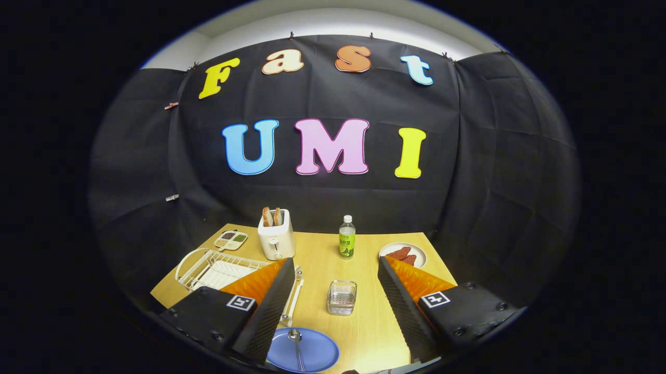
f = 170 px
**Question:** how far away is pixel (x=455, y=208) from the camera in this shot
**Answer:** 85.6 cm

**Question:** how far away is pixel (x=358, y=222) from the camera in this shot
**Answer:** 91.0 cm

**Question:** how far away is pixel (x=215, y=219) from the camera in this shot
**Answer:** 89.5 cm

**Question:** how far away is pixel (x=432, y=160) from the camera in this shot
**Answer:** 82.9 cm

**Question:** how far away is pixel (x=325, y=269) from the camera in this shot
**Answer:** 57.6 cm

